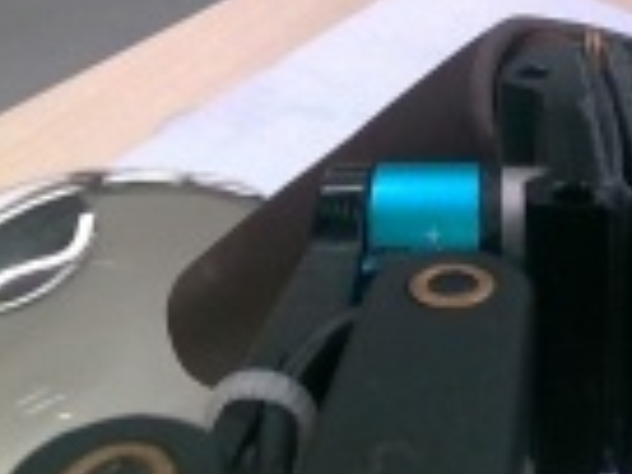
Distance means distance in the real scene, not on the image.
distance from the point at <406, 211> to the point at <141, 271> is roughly 17.4 centimetres
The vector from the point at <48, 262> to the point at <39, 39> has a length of 146.4 centimetres.
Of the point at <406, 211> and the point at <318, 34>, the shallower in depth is the point at <406, 211>.
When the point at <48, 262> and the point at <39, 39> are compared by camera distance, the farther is the point at <39, 39>.
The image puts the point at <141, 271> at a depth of 25.5 centimetres.
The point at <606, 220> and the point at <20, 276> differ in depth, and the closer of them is the point at <606, 220>.
